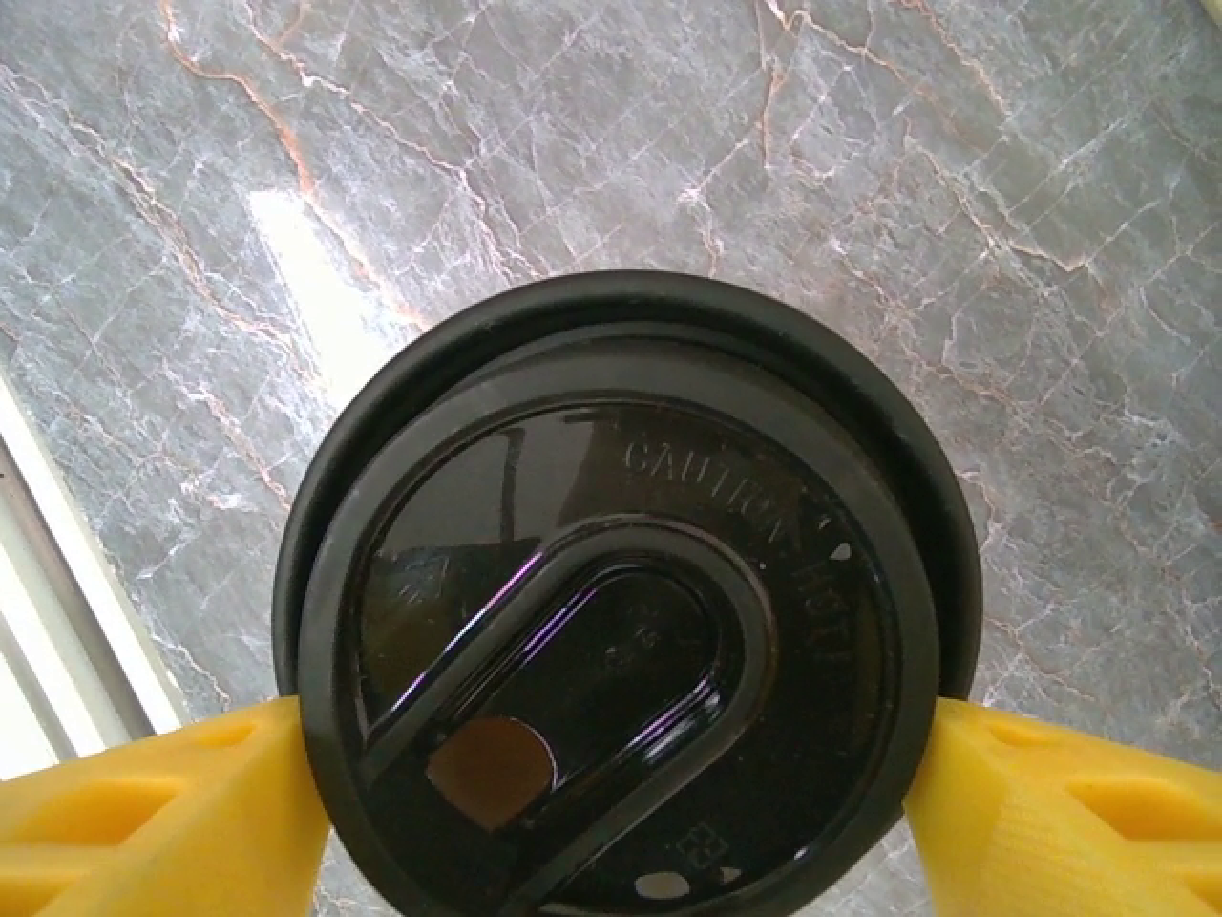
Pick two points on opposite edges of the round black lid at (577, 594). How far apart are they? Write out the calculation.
True span ≈ 8.8 cm
Edges: (277, 594), (978, 594)
Apparent span = 978 - 277 = 701 px
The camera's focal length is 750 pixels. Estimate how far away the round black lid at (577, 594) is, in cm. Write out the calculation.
Distance = focal length * true span / apparent span = 750 * 8.8 / 701 = 9.4 cm
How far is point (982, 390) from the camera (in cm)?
19.3
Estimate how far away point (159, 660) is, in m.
0.23
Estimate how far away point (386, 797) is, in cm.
8.6
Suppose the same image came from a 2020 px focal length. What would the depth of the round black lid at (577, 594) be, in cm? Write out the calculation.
Distance = focal length * true span / apparent span = 2020 * 8.8 / 701 = 25.4 cm
